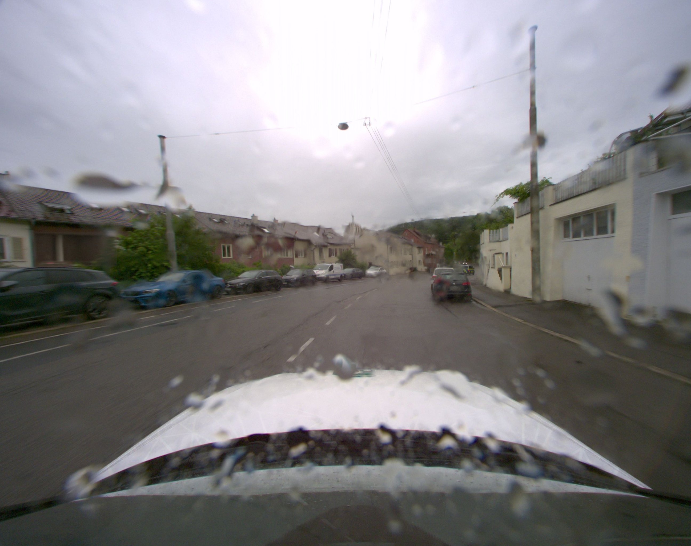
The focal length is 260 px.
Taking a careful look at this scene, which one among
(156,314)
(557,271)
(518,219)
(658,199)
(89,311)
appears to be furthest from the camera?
(518,219)

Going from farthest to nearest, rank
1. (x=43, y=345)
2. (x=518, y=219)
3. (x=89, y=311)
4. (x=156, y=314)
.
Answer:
(x=518, y=219) → (x=156, y=314) → (x=89, y=311) → (x=43, y=345)

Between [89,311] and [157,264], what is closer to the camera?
[89,311]

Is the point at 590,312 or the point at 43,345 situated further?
the point at 590,312

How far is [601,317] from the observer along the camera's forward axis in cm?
694

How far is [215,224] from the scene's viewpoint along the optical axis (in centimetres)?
2709

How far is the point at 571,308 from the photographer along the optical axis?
27.6ft

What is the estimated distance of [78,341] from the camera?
5.70 meters

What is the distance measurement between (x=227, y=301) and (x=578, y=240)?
14719 millimetres

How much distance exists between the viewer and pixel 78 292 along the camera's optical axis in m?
7.36

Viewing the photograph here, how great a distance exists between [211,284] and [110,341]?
6768mm

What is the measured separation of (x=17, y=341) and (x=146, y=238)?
952cm

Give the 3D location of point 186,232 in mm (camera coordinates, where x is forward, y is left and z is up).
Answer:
(16218, 10294, 2432)

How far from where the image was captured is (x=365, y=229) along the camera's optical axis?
52.5 m

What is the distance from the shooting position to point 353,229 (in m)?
39.4

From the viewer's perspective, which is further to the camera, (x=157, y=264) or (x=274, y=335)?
(x=157, y=264)

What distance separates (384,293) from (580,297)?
9.46 meters

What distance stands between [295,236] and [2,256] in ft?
83.1

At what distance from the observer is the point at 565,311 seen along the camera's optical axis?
26.9 feet

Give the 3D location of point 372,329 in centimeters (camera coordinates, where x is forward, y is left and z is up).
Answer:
(677, -57, -149)

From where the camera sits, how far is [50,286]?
6.83m

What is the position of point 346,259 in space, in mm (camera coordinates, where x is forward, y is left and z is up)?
(37280, 505, 1701)

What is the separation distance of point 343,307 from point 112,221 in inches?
770
